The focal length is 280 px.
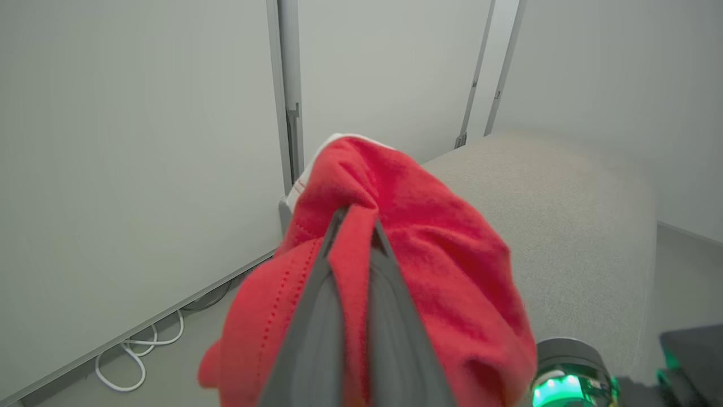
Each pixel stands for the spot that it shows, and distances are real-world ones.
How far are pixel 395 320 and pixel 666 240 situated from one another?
56.67 inches

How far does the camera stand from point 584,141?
1.106m

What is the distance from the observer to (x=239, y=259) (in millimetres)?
758

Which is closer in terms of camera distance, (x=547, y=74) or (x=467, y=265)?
(x=467, y=265)

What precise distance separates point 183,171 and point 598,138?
4.643ft

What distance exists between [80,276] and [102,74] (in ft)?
1.215

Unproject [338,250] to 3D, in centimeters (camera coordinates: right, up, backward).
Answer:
(-0.7, -1.5, -7.8)

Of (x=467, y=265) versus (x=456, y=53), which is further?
(x=456, y=53)

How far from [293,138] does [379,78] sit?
35.4 cm

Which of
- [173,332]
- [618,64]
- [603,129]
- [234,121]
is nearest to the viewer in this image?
[234,121]

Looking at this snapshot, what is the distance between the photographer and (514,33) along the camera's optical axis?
116.7cm

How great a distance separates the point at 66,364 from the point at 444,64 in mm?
1412

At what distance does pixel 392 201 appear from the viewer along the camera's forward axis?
9.9 centimetres

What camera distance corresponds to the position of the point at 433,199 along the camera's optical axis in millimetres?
94

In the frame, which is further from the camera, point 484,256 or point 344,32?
point 344,32

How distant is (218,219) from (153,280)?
18.7cm

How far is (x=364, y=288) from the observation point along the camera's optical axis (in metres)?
0.071

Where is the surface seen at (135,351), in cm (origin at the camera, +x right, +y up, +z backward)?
(-53.4, -36.9, -62.4)

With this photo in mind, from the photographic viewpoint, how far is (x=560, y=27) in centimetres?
104.1

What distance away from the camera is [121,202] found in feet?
1.637

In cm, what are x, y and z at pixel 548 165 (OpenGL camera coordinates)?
(50.9, 8.2, -74.3)

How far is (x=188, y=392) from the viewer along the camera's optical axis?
22.21 inches

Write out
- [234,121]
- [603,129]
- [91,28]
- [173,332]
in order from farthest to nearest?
[603,129]
[173,332]
[234,121]
[91,28]
